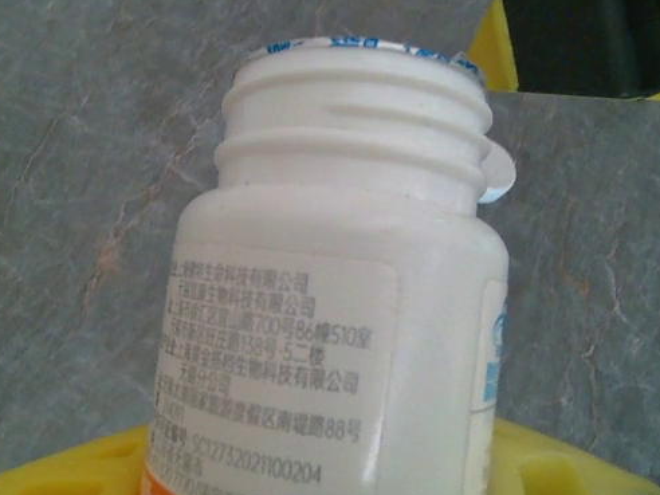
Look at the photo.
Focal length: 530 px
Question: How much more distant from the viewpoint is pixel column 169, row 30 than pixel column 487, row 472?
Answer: About 25.9 centimeters.

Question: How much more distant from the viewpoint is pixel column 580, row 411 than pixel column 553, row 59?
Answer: About 12.6 centimeters.

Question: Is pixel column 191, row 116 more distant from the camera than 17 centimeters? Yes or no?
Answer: Yes

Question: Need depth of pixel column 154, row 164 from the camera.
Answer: That's 28.0 centimeters.

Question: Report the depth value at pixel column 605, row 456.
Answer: The camera is 29.8 centimeters from pixel column 605, row 456.

